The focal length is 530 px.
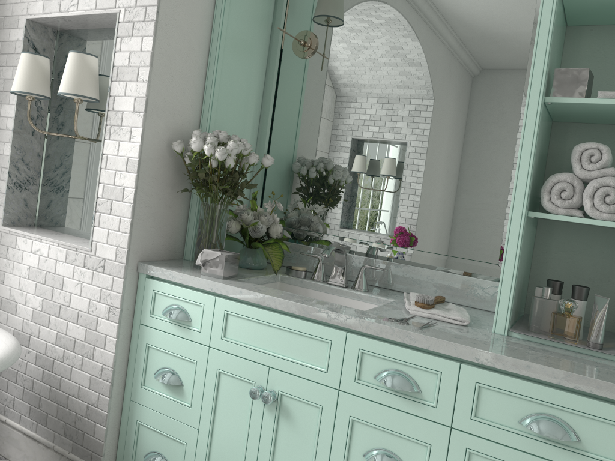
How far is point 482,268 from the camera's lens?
2.36 meters

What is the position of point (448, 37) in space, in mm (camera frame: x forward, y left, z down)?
(2485, -658, -797)

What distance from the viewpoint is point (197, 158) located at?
2.43 m

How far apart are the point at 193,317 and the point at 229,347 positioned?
22 centimetres

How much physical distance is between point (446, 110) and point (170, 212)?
4.55 ft

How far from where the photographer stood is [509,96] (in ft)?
7.68

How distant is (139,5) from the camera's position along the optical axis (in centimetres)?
236

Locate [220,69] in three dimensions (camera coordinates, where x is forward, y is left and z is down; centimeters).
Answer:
(263, 43, -68)

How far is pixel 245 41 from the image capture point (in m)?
2.77

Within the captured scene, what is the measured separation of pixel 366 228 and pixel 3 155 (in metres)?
1.94

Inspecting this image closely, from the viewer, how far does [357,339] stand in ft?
6.16

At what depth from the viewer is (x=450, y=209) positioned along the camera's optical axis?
8.04ft

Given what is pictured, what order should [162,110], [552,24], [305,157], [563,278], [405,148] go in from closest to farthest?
[552,24] < [563,278] < [162,110] < [405,148] < [305,157]

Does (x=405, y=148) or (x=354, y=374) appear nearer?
(x=354, y=374)

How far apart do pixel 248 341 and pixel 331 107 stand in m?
1.29

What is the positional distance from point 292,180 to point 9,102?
5.05 feet

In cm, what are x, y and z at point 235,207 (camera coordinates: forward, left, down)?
(264, 36, 0)

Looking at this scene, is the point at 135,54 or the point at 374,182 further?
the point at 374,182

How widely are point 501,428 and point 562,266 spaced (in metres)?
0.86

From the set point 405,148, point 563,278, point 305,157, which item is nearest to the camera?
point 563,278

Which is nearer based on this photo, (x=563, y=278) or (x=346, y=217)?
(x=563, y=278)

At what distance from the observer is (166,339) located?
231cm

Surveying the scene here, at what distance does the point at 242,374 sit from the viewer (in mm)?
2110
